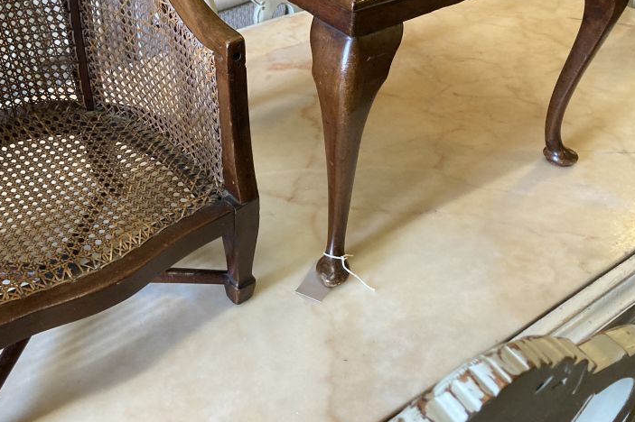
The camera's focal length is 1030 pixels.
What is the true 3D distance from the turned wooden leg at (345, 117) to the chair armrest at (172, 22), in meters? Approx. 0.205 m.
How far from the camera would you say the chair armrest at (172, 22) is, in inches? Approx. 42.2 in.
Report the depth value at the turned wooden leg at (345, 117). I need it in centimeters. Approx. 104.1 cm.
